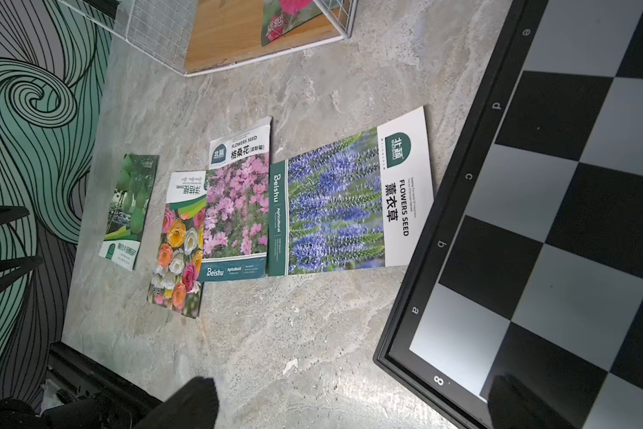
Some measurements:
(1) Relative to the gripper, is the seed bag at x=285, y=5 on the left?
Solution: Yes
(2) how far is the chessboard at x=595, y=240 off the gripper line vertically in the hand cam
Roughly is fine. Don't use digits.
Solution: Twenty-four millimetres up
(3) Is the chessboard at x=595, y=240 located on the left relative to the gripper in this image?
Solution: No
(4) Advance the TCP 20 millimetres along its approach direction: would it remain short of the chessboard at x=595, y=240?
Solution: Yes
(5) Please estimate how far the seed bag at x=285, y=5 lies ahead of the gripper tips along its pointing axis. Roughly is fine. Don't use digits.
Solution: Three hundred twenty-two millimetres
